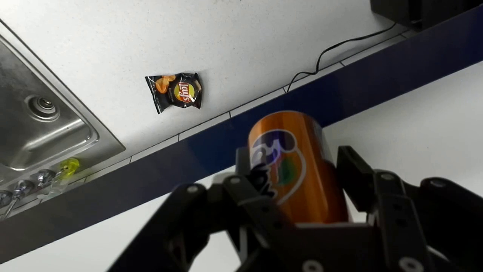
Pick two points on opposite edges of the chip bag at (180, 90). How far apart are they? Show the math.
True size ≈ 15.6 cm
Edge pixels: (152, 95), (201, 88)
Size in the image = √((201 − 152)² + (95 − 88)²) = 49 px
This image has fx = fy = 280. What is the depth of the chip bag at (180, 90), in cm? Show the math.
Distance from the camera = focal length × true size ÷ size in the image = 280 × 15.6 ÷ 49 = 89.1 cm
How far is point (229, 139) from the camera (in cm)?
25.8
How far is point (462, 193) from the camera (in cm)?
11.2
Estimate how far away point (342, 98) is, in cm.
23.5
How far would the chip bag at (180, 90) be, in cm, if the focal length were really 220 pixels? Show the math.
Distance from the camera = focal length × true size ÷ size in the image = 220 × 15.6 ÷ 49 = 70.0 cm
